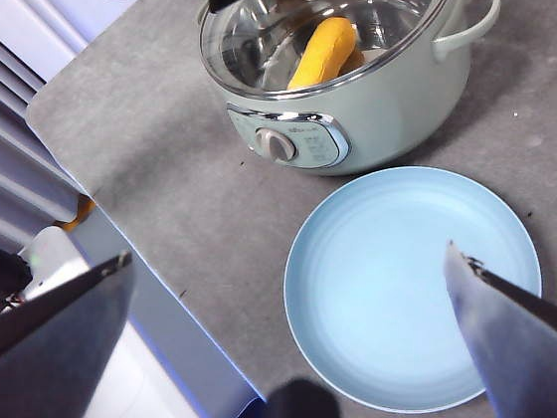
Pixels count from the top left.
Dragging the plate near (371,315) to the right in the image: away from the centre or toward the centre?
away from the centre

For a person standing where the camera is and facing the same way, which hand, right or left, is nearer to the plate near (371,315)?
right

